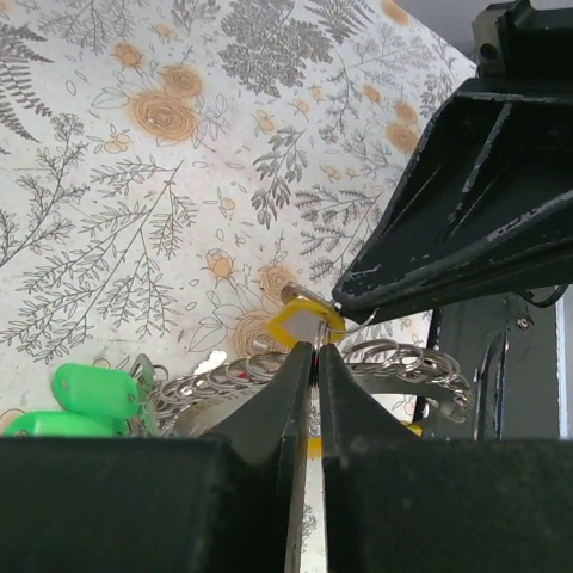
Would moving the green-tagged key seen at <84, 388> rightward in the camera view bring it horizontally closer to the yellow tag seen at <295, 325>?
yes

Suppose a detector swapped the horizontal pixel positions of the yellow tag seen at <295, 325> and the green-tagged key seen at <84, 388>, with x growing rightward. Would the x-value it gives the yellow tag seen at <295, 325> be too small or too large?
too small

